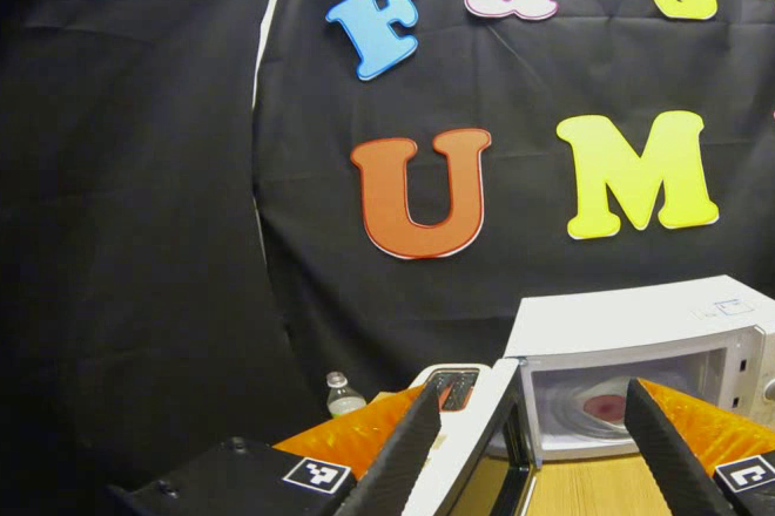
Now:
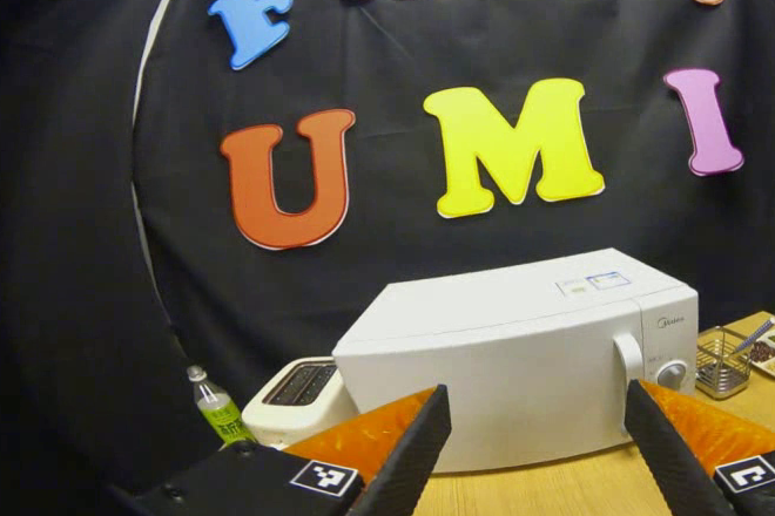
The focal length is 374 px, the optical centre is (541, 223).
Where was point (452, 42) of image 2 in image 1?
[581, 70]
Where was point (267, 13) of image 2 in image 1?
[392, 25]
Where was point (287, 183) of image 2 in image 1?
[421, 196]
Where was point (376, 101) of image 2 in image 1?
[510, 123]
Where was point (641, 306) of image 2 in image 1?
[765, 331]
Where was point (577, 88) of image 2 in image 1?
[696, 121]
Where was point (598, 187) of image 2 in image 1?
[713, 216]
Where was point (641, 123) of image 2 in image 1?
[753, 158]
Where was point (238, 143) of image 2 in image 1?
[371, 154]
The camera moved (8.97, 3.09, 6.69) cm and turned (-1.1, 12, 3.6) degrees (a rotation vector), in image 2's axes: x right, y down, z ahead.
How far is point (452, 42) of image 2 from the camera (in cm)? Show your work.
Same point in image 1: (581, 70)
Lens distortion: too large to triangulate
Estimated depth: about 65.7 cm
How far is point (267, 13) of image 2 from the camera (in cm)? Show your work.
Same point in image 1: (392, 25)
Lens distortion: too large to triangulate
Estimated depth: about 53.9 cm
